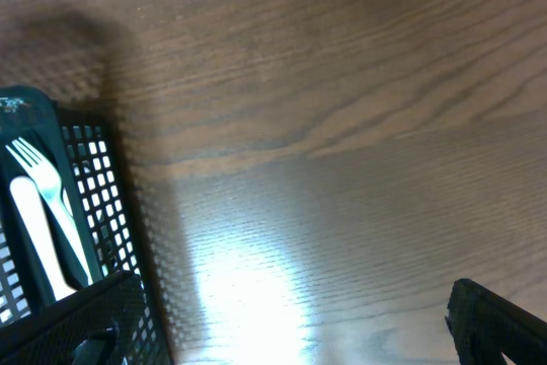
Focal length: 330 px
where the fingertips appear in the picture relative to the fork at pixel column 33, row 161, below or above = Below
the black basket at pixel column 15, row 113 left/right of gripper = Left
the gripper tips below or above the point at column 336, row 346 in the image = Above
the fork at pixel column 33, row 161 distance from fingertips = 29 centimetres
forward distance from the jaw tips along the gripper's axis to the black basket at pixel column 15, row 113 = 16 centimetres
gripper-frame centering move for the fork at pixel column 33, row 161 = 22 centimetres left, then 3 centimetres down
